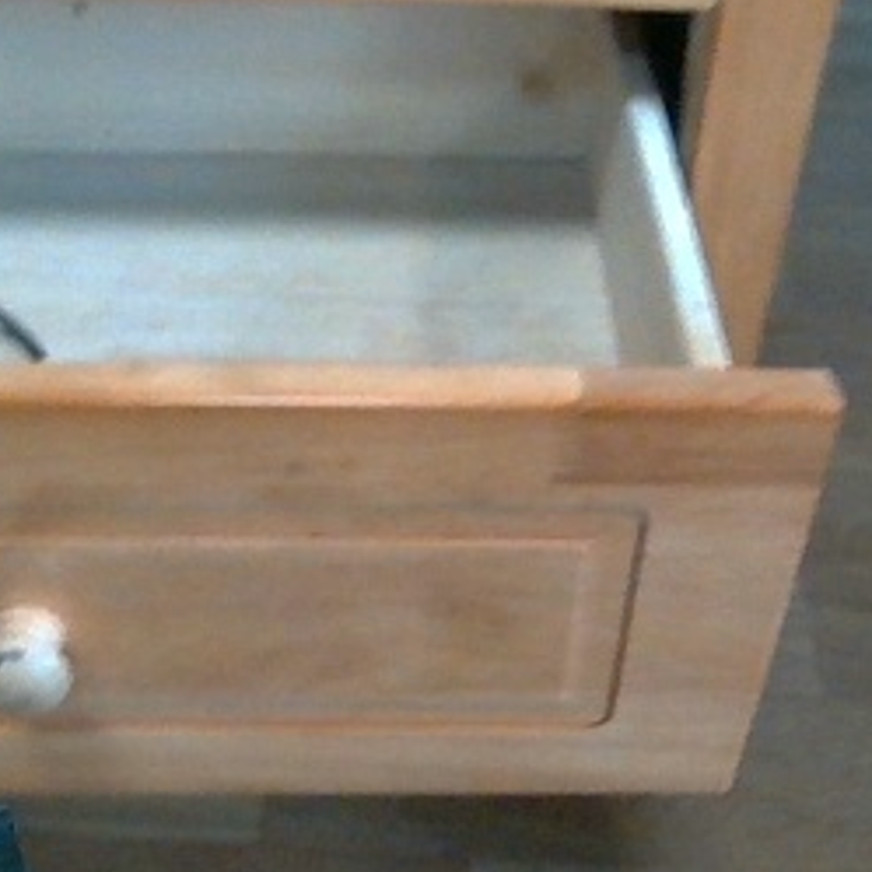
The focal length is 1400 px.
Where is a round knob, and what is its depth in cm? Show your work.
Location: (19, 670)
Endpoints: (17, 607), (17, 712)
Apparent span = 712 - 607 = 105 px
Actual span ≈ 2.4 cm
Distance = focal length * actual span / apparent span = 1400 * 2.4 / 105 = 32.0 cm
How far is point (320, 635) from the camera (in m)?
0.34
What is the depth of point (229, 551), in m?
0.32
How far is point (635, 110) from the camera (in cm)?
45.3
